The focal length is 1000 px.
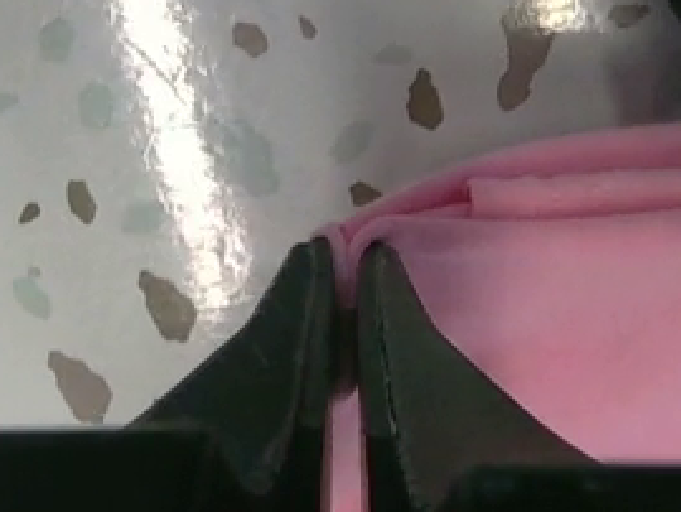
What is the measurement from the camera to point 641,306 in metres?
0.20

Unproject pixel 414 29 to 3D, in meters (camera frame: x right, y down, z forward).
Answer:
(0.016, -0.048, 0.207)

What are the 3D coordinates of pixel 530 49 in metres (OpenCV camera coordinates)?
(0.041, -0.044, 0.208)

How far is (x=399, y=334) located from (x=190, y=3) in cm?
12.4

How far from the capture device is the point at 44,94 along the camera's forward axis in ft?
0.70

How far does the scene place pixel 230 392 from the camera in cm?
9.0

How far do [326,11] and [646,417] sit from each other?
11.4 centimetres

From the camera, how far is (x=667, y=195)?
0.614ft

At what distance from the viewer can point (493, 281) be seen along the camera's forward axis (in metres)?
0.19

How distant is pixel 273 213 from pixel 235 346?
0.12 m

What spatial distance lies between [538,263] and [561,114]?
0.04 meters

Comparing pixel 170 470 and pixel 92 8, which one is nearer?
pixel 170 470

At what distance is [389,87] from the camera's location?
0.695 feet

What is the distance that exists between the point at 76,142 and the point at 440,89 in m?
0.08

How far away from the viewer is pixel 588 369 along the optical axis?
21.2cm

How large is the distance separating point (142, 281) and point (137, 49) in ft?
0.18

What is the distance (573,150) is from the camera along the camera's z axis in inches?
7.21

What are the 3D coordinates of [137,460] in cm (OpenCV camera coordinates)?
(-0.7, 0.7, 3.5)

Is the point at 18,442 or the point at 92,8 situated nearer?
the point at 18,442

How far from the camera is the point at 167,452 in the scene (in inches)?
1.48
